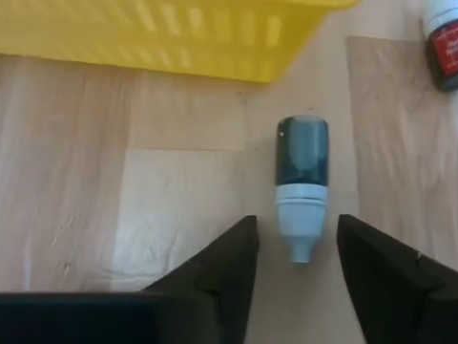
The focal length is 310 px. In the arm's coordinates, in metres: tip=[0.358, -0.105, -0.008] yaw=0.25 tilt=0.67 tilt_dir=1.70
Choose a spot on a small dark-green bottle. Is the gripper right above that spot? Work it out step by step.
Small dark-green bottle: pixel (302, 162)
Where the gripper would land: (300, 228)
Error right in the image: about -0.001 m
Error up in the image: about 0.020 m
Image right, in the arm's axes = (cos(yaw), sin(yaw)) = (cos(0.25), sin(0.25)) = (0.969, 0.247)
Image up, in the arm's axes = (-sin(yaw), cos(yaw)) = (-0.247, 0.969)
Move = error right * image right + error up * image up = -0.001 * (0.969, 0.247) + 0.020 * (-0.247, 0.969) = (-0.006, 0.019) m
Goal = tip + move = (0.358, -0.105) + (-0.006, 0.019) = (0.352, -0.086) m
Distance to move = sqrt((-0.006)^2 + 0.019^2) = 0.01992 m
Lined up (within 0.02 m)? 0.01992 < 0.02, so yes
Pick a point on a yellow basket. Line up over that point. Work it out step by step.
Yellow basket: pixel (156, 38)
Where the gripper would land: (300, 228)
Error right in the image: about -0.049 m
Error up in the image: about 0.054 m
Image right, in the arm's axes = (cos(yaw), sin(yaw)) = (cos(0.25), sin(0.25)) = (0.969, 0.247)
Image up, in the arm's axes = (-sin(yaw), cos(yaw)) = (-0.247, 0.969)
Move = error right * image right + error up * image up = -0.049 * (0.969, 0.247) + 0.054 * (-0.247, 0.969) = (-0.061, 0.040) m
Goal = tip + move = (0.358, -0.105) + (-0.061, 0.040) = (0.297, -0.065) m
Distance to move = sqrt((-0.061)^2 + 0.040^2) = 0.073 m
Lined up already (within 0.02 m)? 0.073 >= 0.02, so no
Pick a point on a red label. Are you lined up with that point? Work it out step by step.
Red label: pixel (456, 48)
Where the gripper would land: (300, 228)
Error right in the image: about 0.063 m
Error up in the image: about 0.071 m
Image right, in the arm's axes = (cos(yaw), sin(yaw)) = (cos(0.25), sin(0.25)) = (0.969, 0.247)
Image up, in the arm's axes = (-sin(yaw), cos(yaw)) = (-0.247, 0.969)
Move = error right * image right + error up * image up = 0.063 * (0.969, 0.247) + 0.071 * (-0.247, 0.969) = (0.044, 0.084) m
Goal = tip + move = (0.358, -0.105) + (0.044, 0.084) = (0.402, -0.021) m
Distance to move = sqrt(0.044^2 + 0.084^2) = 0.095 m
Lined up (within 0.02 m)? 0.095 >= 0.02, so no
